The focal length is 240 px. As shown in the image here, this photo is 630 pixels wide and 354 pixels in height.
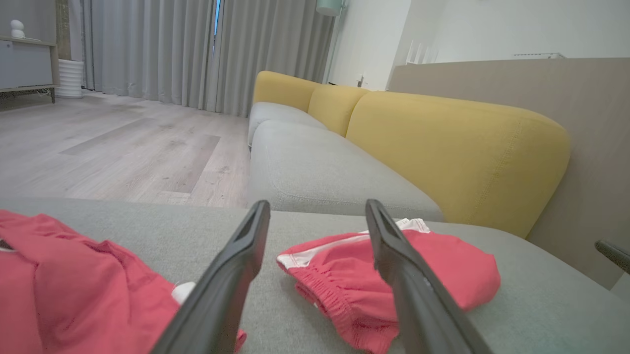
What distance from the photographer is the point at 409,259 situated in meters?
0.07

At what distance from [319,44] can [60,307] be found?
375.7cm

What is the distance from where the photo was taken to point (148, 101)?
9.902 ft

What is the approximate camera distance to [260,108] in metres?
2.07

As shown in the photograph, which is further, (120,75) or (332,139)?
(120,75)

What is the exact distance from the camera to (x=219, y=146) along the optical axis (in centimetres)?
192.9

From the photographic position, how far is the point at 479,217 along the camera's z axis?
0.72 m

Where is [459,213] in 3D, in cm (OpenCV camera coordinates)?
(45.3, 11.5, 75.0)

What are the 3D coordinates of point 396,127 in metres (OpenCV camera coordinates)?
(0.382, -0.233, 1.147)

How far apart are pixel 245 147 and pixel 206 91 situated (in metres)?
1.73

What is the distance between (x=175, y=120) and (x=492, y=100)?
2.57 meters

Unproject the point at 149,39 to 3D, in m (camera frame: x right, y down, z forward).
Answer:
(-1.982, -1.643, 2.900)

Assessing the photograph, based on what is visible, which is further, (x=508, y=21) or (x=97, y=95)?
(x=97, y=95)

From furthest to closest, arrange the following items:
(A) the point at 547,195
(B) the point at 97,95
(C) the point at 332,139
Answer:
(B) the point at 97,95
(C) the point at 332,139
(A) the point at 547,195

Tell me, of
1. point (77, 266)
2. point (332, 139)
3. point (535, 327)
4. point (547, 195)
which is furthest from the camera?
point (332, 139)

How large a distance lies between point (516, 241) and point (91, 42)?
13.552 ft

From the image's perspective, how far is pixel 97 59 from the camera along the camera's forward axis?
2.81 m

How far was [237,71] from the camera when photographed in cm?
325.6

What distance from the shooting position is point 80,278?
0.17m

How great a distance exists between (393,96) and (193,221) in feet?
4.02

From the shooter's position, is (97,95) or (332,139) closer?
(332,139)

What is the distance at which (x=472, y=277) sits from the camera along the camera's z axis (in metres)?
0.26

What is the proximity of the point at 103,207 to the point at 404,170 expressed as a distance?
3.180 feet
